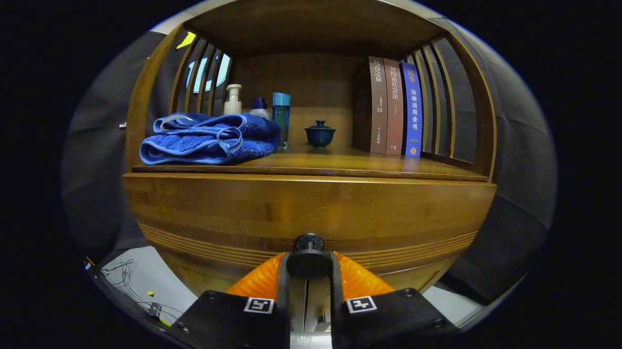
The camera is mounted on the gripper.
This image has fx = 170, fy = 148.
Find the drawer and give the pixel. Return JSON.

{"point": [307, 213]}

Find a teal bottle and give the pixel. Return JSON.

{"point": [281, 118]}

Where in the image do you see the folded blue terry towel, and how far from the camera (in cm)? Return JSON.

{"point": [210, 139], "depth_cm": 15.8}

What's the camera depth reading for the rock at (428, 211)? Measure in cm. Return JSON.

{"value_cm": null}

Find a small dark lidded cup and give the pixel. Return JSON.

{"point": [319, 133]}

